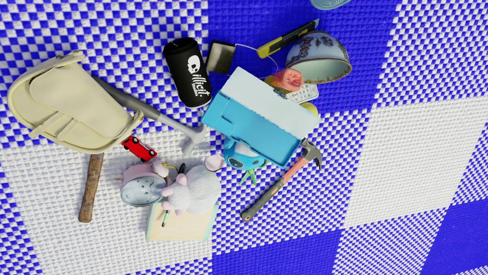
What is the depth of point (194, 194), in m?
0.891
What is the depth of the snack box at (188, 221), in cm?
103.5
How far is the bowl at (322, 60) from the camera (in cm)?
85.1
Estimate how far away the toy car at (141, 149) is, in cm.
89.0
